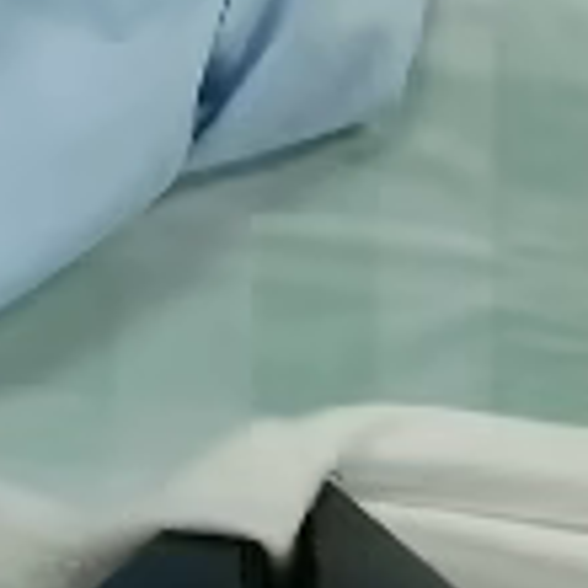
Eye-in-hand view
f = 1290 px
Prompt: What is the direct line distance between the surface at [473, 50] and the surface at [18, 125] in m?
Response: Approx. 0.152 m

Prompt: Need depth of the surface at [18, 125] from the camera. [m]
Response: Approx. 0.364 m

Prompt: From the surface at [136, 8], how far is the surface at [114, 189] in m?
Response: Approx. 0.055 m

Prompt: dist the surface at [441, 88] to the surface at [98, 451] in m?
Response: Approx. 0.160 m

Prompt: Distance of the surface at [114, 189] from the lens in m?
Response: Approx. 0.370 m

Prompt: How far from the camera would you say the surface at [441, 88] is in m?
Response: Approx. 0.417 m

